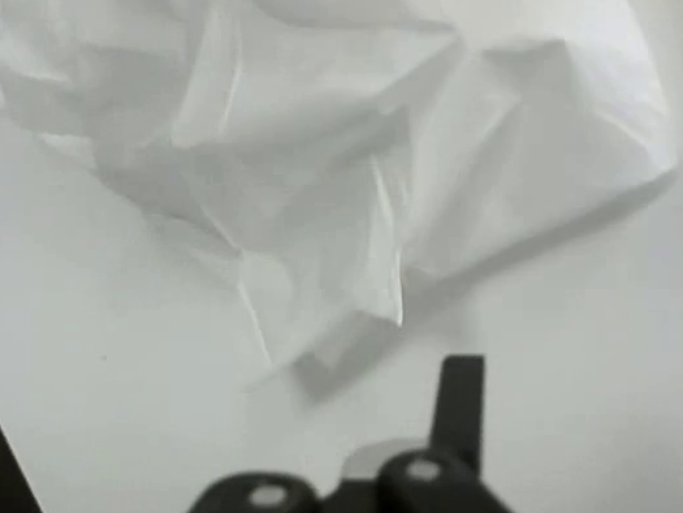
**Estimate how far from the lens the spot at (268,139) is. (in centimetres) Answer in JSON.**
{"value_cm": 33.5}

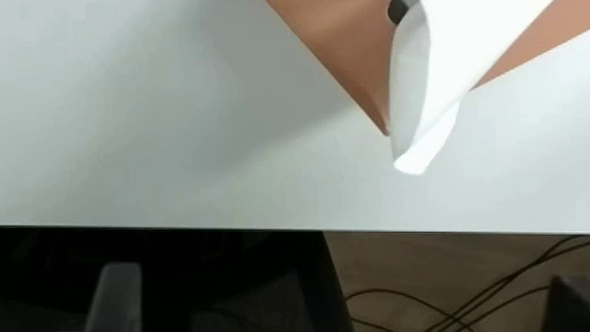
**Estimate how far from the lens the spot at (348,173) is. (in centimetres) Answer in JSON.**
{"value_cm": 57.5}

